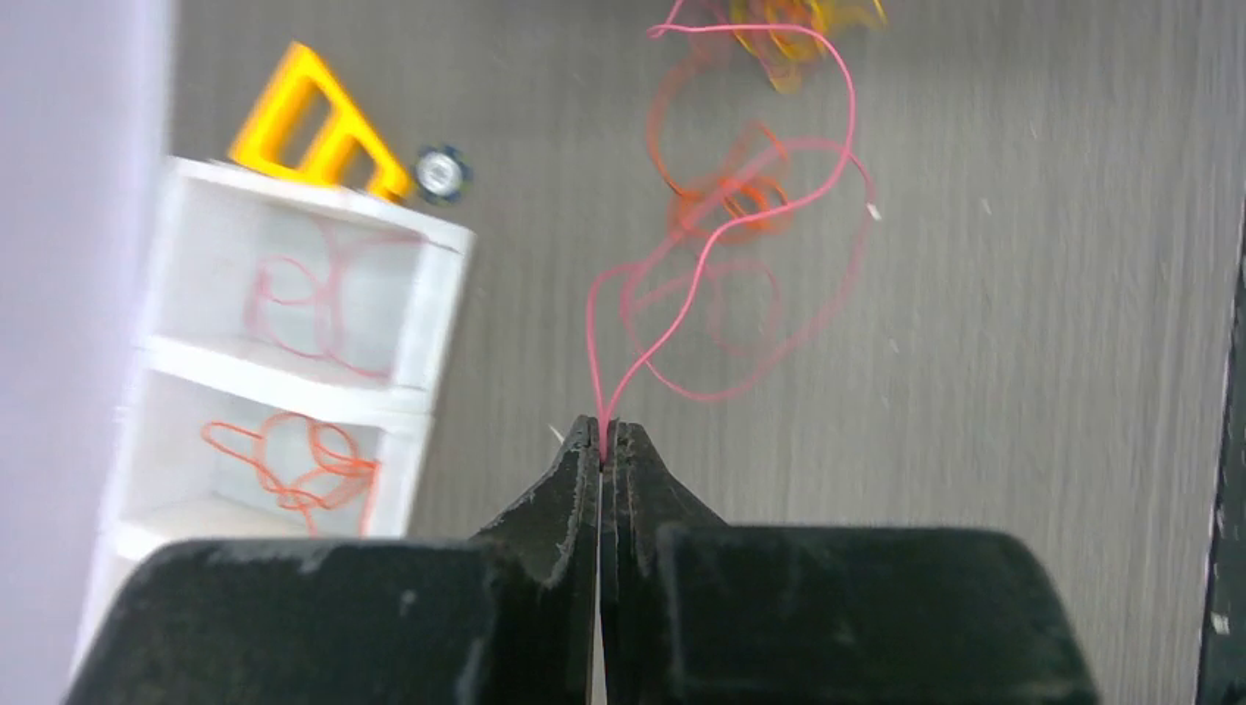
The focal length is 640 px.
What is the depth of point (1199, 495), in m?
0.348
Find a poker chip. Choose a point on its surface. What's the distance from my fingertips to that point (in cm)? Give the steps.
Where the fingertips would meet: at (609, 432), depth ≈ 14.9 cm
Poker chip: at (443, 175), depth ≈ 43.3 cm
Forward = object depth - fingertip depth = 43.3 - 14.9 = 28.4 cm
Right of the fingertips ≈ -12.0 cm
Down from the fingertips ≈ -14.0 cm
Straight-line distance = √(forward² + right² + down²) = √(28.4² + (-12.0)² + (-14.0)²) = 33.9 cm
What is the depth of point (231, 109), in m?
0.468
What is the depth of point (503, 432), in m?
0.428
